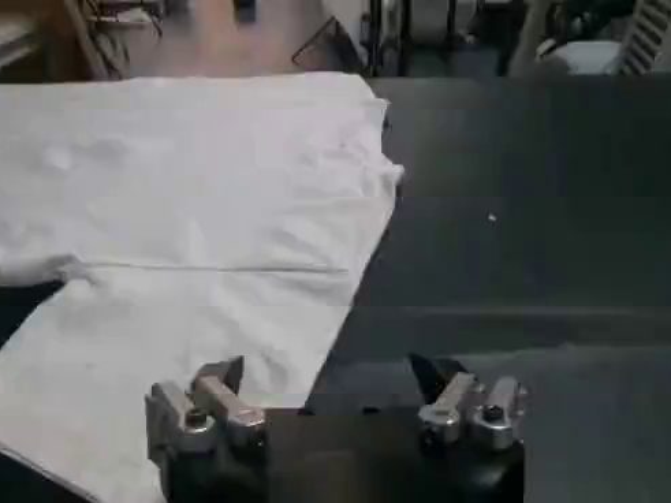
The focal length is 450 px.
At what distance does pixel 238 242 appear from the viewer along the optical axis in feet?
1.14

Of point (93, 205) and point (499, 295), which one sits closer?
point (499, 295)

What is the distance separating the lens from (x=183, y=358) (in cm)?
26.1

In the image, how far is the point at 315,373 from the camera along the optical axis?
25.2cm

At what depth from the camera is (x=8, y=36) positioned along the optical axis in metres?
1.00

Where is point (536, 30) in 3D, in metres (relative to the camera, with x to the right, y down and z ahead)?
(0.675, -0.743, 1.543)

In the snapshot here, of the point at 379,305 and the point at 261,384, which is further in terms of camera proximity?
the point at 379,305

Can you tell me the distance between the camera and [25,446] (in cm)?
22.1

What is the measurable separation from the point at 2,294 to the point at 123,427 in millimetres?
175

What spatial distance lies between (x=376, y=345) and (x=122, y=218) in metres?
0.25

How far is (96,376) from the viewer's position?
0.25 meters

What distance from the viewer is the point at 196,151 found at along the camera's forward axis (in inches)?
18.45

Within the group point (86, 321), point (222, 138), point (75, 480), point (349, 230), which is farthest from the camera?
point (222, 138)

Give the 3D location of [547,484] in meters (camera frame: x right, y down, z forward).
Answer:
(0.101, 0.111, 0.215)

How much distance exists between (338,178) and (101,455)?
28.8 cm

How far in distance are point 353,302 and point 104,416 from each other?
0.539 ft

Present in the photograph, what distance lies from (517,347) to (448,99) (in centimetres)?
39.7

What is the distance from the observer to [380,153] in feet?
1.48

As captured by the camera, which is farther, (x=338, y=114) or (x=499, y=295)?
(x=338, y=114)

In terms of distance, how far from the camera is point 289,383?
0.25 m

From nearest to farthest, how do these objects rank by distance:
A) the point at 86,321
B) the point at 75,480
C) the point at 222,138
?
the point at 75,480 < the point at 86,321 < the point at 222,138

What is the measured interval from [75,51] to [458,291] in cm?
118.7

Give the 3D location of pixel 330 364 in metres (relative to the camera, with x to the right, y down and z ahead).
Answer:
(-0.004, 0.067, 0.265)
